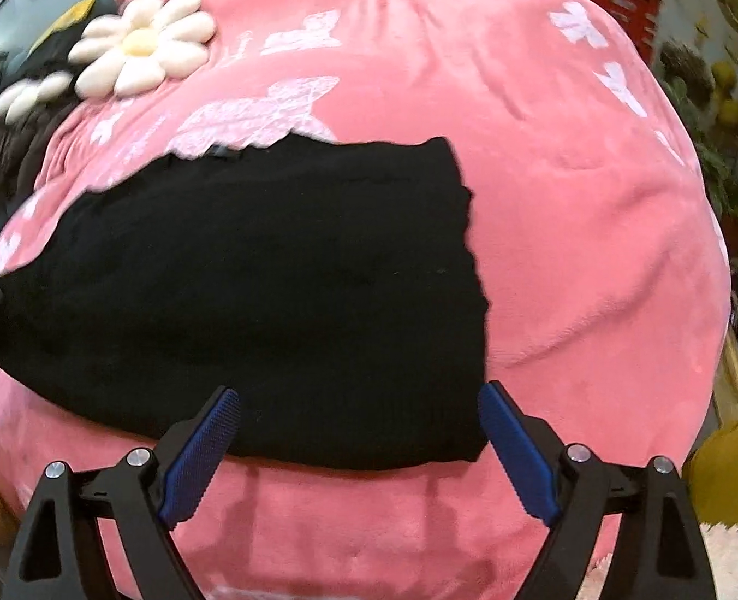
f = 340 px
Q1. Could you tell me how far apart point (x=414, y=365) and point (x=495, y=417) really are (millimetres)? Leave out the unit.
A1. 72

Q2. Estimate the camera's range to point (x=228, y=148). Give it in millimetres. Leave out the unit.
A2. 293

Q3. Work out which of point (x=164, y=43) and point (x=405, y=577) is closer to the camera.
A3. point (x=405, y=577)

Q4. How much is the distance from point (x=150, y=48) to point (x=164, y=43) (millimetres)? Leave out the unit.
A4. 48

